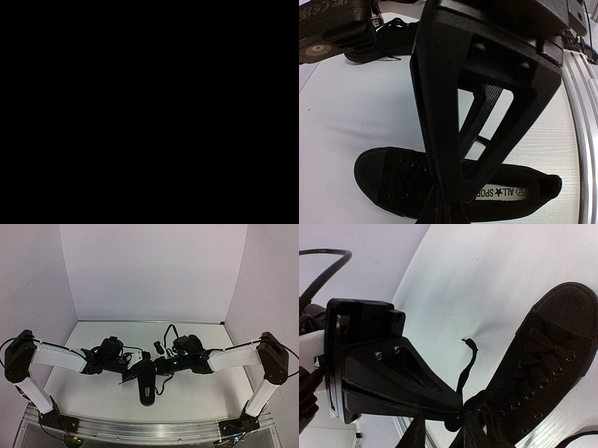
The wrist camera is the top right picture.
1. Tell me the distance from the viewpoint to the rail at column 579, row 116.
20.4 cm.
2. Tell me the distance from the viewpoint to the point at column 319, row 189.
20.2 cm.
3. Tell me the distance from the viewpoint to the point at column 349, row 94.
30.8 cm.
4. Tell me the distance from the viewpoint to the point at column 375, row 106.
28.0 cm.
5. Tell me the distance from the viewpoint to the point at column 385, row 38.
31.5 cm.
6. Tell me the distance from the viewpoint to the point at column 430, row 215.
6.0 cm.
